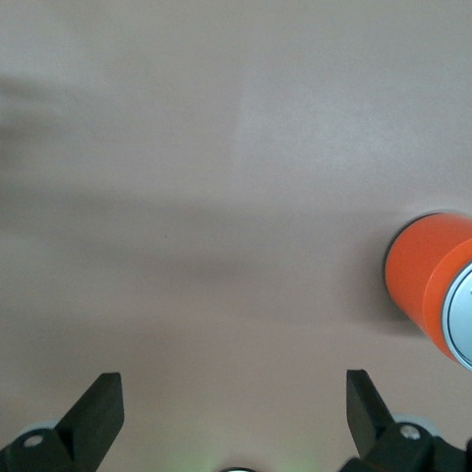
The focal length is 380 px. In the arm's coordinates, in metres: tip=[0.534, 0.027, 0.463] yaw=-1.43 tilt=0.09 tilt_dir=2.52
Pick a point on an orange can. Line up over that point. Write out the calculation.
Orange can: at (464, 290)
Where the gripper would land: (267, 222)
Offset right in the image ~ 0.226 m
Offset up in the image ~ -0.050 m
Image right, in the arm's axes = (cos(yaw), sin(yaw)) = (cos(-1.43), sin(-1.43)) = (0.140, -0.990)
Image up, in the arm's axes = (-sin(yaw), cos(yaw)) = (0.990, 0.140)
Move = offset right * image right + offset up * image up = 0.226 * (0.140, -0.990) + (-0.050) * (0.990, 0.140) = (-0.018, -0.231) m
Goal = tip + move = (0.534, 0.027) + (-0.018, -0.231) = (0.516, -0.204) m
Distance to move = sqrt((-0.018)**2 + (-0.231)**2) = 0.232 m
Lined up already (within 0.02 m)? 0.232 >= 0.02, so no
